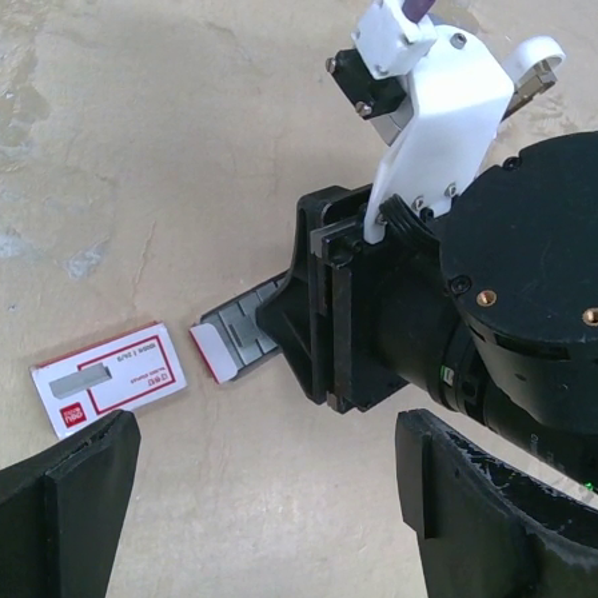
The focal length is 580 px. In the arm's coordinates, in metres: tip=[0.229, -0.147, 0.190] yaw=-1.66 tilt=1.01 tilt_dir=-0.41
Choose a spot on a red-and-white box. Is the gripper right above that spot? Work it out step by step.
Red-and-white box: pixel (112, 377)
Where the gripper would land: (133, 402)
Error right in the picture: about -0.014 m
Error up in the picture: about 0.013 m
Picture right, in the arm's axes = (cos(yaw), sin(yaw)) = (cos(-1.66), sin(-1.66)) = (-0.089, -0.996)
Picture up, in the arm's axes = (-sin(yaw), cos(yaw)) = (0.996, -0.089)
Move = error right * picture right + error up * picture up = -0.014 * (-0.089, -0.996) + 0.013 * (0.996, -0.089) = (0.014, 0.013) m
Goal = tip + move = (0.229, -0.147) + (0.014, 0.013) = (0.243, -0.134) m
Length of the move = sqrt(0.014^2 + 0.013^2) = 0.019 m
Lined up (within 0.02 m)? 0.019 < 0.02, so yes
